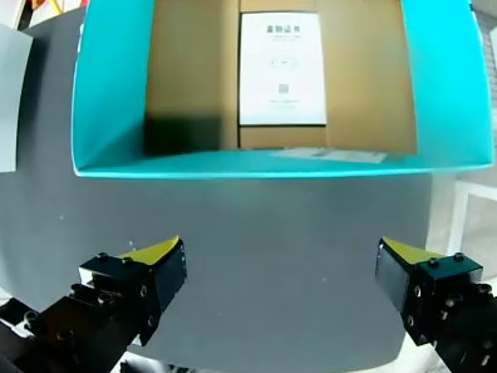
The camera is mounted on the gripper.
the white label at (280, 42) width across ... 11 cm.
range to the white label at (280, 42) ... 35 cm.
